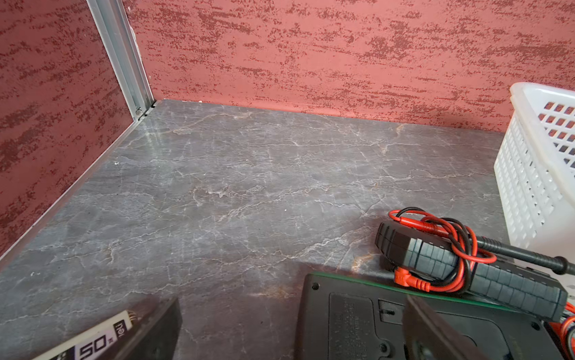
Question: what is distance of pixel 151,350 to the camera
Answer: Depth: 78 millimetres.

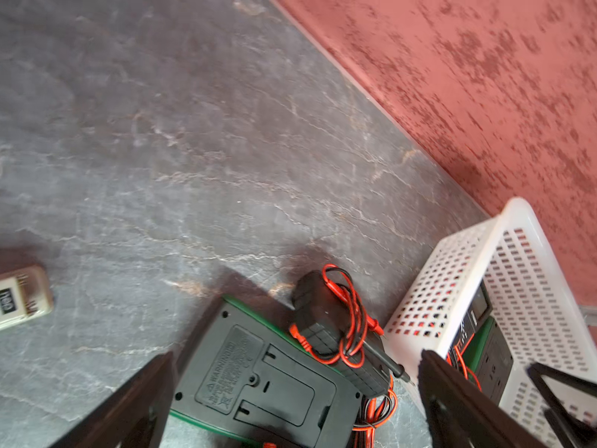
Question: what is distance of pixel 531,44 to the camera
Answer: Depth: 257 millimetres.

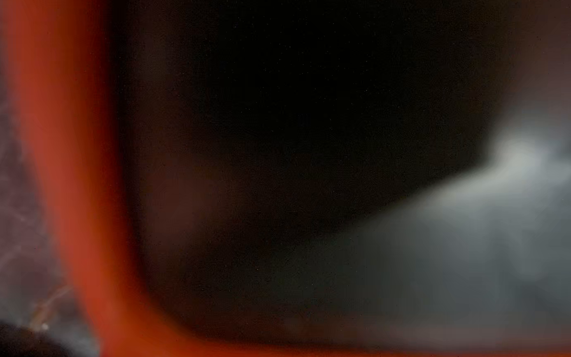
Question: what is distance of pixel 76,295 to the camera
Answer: Depth: 95 millimetres.

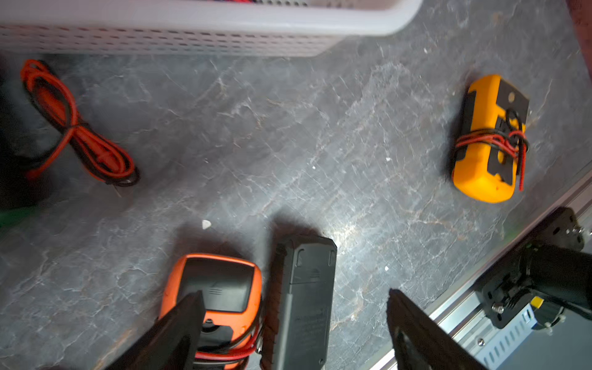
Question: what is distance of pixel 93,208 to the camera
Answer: Depth: 187 millimetres.

